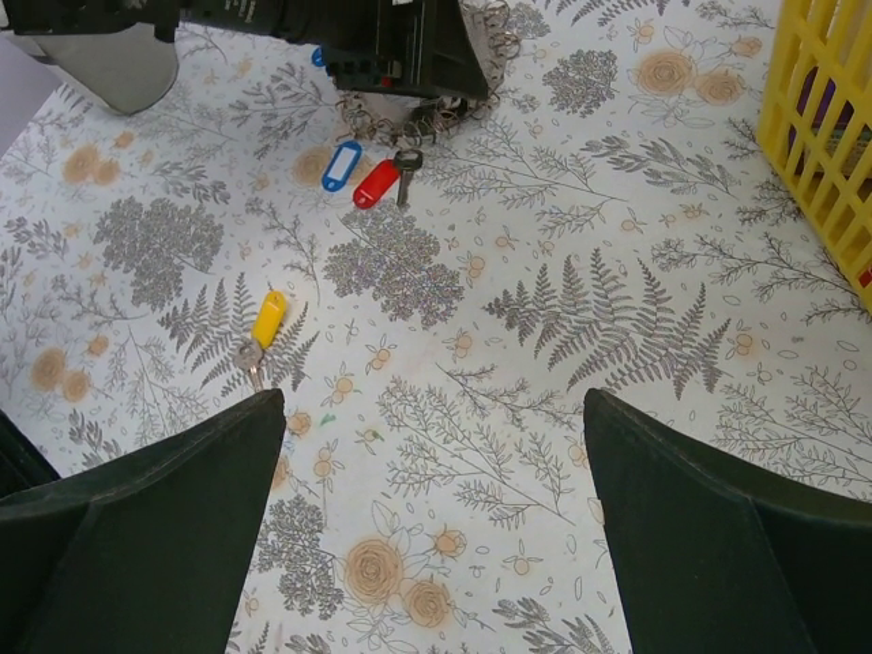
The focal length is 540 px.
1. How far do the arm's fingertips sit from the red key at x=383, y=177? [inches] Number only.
12.8
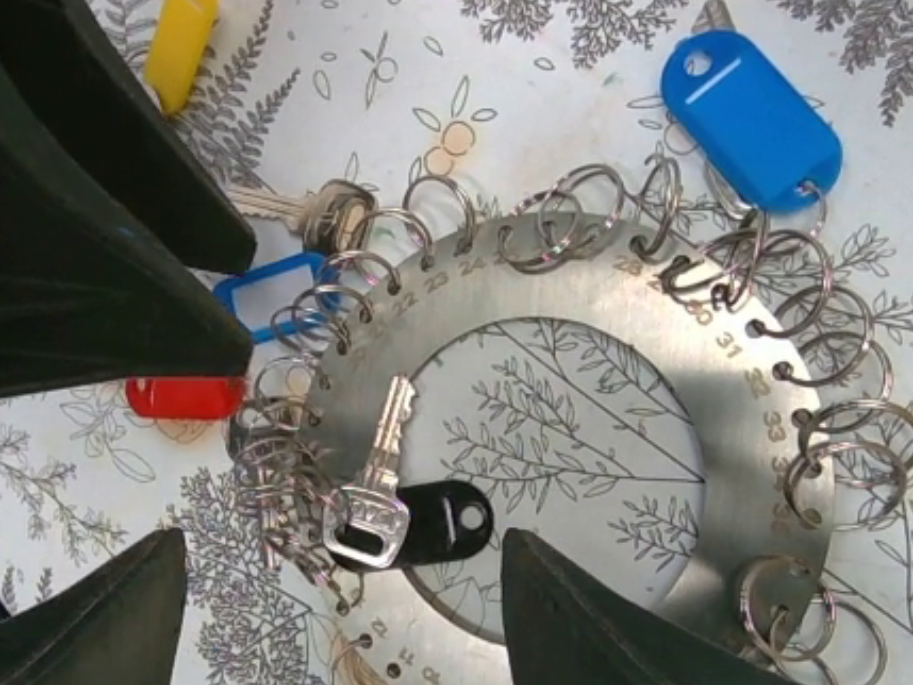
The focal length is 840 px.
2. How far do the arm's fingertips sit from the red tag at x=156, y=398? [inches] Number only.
5.5
